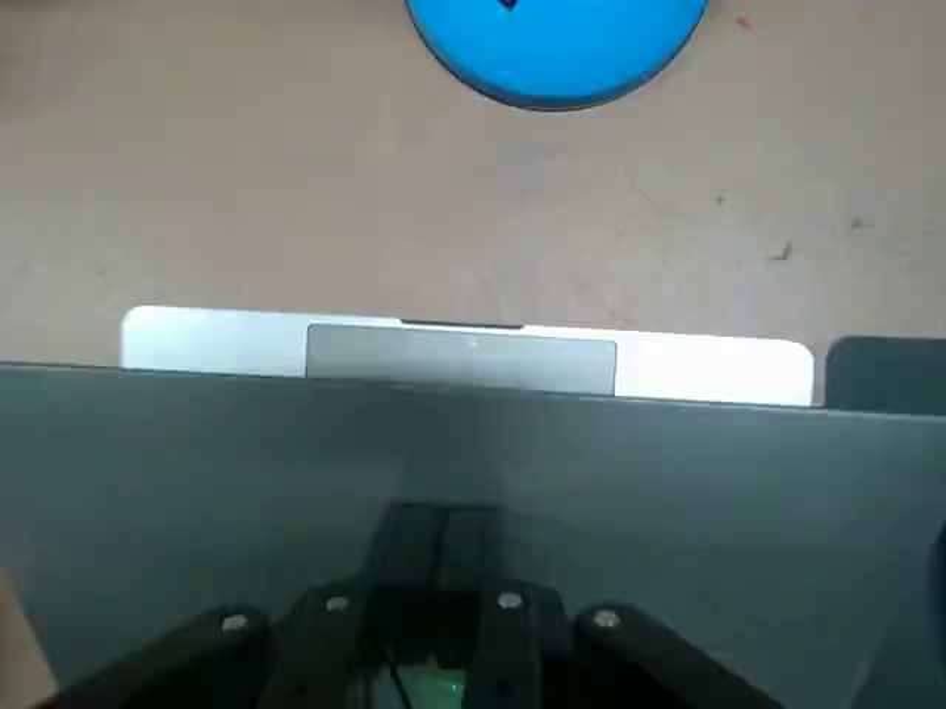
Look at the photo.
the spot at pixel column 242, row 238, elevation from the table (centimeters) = 0
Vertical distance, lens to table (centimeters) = 26
